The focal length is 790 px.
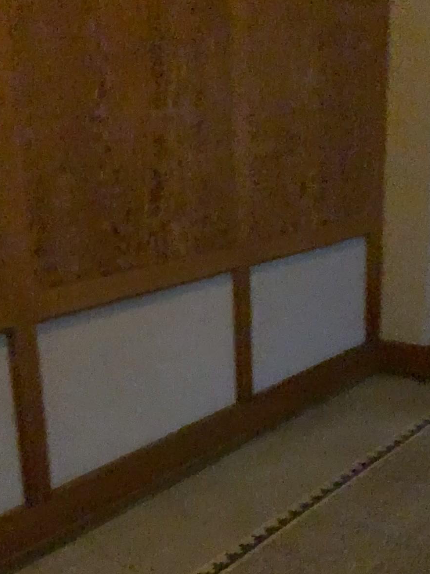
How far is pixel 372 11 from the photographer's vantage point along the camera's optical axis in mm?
4316

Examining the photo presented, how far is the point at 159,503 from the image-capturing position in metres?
3.21

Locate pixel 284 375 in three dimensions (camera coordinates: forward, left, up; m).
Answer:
(4.04, -0.36, -0.45)

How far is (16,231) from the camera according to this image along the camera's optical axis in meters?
2.64

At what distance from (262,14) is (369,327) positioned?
1993 millimetres

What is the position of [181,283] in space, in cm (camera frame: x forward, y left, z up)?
(336, 14, 2)

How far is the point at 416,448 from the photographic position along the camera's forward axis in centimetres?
370

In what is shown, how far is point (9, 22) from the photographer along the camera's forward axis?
254 cm

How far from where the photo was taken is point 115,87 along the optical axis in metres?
2.92

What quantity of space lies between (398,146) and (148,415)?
2.24 metres

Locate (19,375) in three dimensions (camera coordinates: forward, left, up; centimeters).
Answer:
(273, 68, -31)

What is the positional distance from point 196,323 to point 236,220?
508 mm

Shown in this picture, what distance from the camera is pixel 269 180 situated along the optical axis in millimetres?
3742

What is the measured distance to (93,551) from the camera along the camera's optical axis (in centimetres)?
285

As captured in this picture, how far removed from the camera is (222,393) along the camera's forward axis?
12.0ft

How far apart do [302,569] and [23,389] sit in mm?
1166
